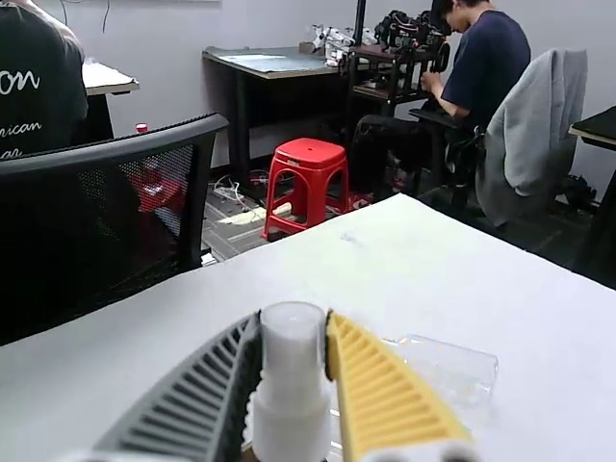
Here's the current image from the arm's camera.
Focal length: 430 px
For the surface at (496, 356) and the surface at (372, 93), whose distance to the camera is larger? surface at (372, 93)
What distance separates the surface at (588, 447) from the surface at (366, 124)? Give it in m. Leave out the unit. 1.79
What's the 3D distance the surface at (556, 84) to the surface at (374, 195)? Give it in m. Leave out the unit. 1.02
the surface at (374, 195) further than 1 m from cam
Answer yes or no. Yes
Which object, the surface at (588, 447) or the surface at (556, 84), has more distance to the camera? surface at (556, 84)
